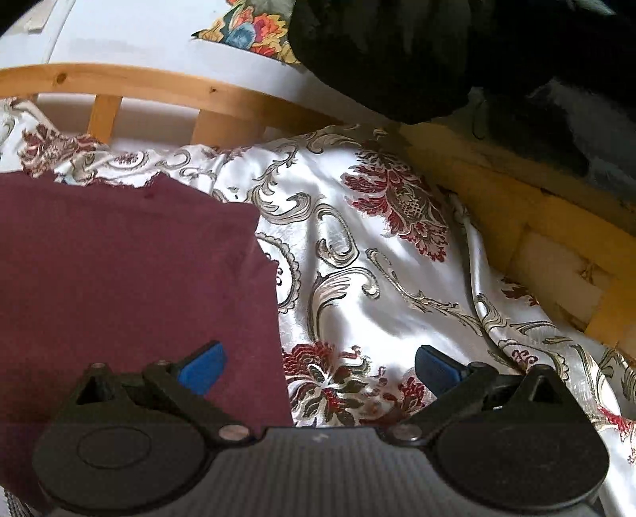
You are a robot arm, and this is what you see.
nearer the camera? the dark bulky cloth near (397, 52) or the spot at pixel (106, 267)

The spot at pixel (106, 267).

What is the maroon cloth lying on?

Shiny floral-patterned fabric

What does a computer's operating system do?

It manages the computer's hardware and lets other programs run on it.

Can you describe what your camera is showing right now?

A black gripper with blue pads on its fingers is over a shiny white fabric with red flowers and scrolls, with a maroon cloth on the left, wooden rails behind and a dark bulky item at the top right.

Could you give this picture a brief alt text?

A two-fingered gripper reaching over a maroon cloth and floral fabric beside wooden rails.

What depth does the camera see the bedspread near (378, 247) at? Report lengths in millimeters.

271 mm.

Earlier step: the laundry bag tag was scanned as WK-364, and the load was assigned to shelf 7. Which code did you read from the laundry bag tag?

The laundry bag tag read WK-364.

